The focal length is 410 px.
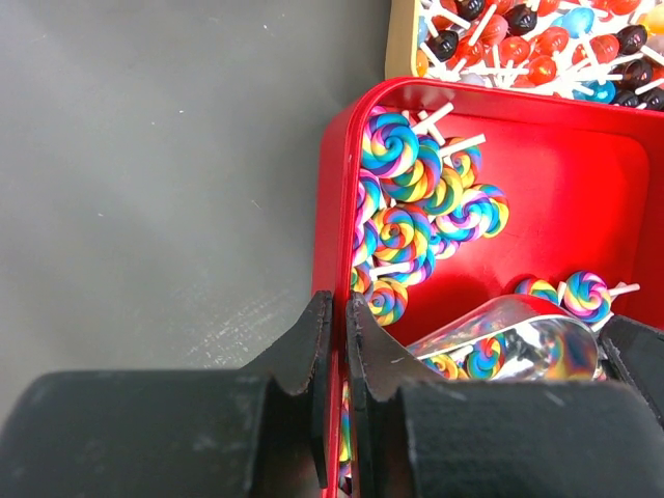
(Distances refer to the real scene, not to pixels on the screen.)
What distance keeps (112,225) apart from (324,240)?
122mm

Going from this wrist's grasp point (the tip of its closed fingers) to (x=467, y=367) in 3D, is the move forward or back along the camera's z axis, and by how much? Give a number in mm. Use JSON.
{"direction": "forward", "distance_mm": 33}

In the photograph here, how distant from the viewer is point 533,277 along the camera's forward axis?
0.728ft

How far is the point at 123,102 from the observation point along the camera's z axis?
7.98 inches

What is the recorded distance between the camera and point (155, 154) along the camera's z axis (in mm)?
208

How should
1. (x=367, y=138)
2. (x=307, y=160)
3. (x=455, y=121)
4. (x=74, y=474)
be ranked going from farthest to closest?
1. (x=307, y=160)
2. (x=455, y=121)
3. (x=367, y=138)
4. (x=74, y=474)

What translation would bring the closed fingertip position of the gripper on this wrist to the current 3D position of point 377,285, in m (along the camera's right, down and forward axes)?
(0.018, -0.002, 0.040)

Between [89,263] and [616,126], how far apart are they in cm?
27.9

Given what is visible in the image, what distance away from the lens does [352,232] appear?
13.6cm

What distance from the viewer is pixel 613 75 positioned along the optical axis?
0.667 feet

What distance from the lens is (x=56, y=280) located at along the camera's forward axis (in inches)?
8.35

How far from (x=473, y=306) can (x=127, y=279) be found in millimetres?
186

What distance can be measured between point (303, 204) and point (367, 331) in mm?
127

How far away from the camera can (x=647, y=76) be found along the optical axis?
0.664 feet

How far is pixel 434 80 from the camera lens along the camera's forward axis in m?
0.148

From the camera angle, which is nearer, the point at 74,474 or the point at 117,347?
the point at 74,474

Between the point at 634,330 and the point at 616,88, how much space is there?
0.124 meters

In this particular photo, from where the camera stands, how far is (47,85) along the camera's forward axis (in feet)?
0.651

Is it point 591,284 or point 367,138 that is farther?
point 591,284

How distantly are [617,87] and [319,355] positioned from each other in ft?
0.710

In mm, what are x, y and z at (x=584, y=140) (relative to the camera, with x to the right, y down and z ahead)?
(132, -58, 215)

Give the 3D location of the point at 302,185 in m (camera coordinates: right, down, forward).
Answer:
(-0.019, -0.034, 0.217)

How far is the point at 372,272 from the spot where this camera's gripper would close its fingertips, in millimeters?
42

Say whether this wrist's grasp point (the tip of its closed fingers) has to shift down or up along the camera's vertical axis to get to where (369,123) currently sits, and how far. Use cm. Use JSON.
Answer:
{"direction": "up", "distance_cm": 7.3}

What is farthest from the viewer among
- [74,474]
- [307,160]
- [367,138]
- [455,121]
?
[307,160]

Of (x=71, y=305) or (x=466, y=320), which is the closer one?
(x=466, y=320)

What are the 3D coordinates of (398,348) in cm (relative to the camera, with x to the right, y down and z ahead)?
(1.4, 2.2, 9.2)
